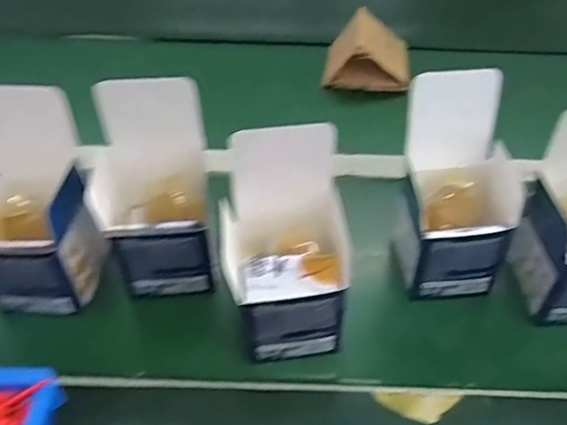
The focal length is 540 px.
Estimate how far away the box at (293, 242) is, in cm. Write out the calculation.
Edges: (271, 127), (292, 359)
True span ≈ 18.9 cm
Span in pixels = √((292 - 271)² + (359 - 127)²) = 233 px
Depth = focal length × true span / span in pixels = 540 × 18.9 / 233 = 43.8 cm
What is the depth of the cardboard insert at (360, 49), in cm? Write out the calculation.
Edges: (324, 69), (410, 69)
True span ≈ 11.9 cm
Span in pixels = 410 - 324 = 86 px
Depth = focal length × true span / span in pixels = 540 × 11.9 / 86 = 74.7 cm
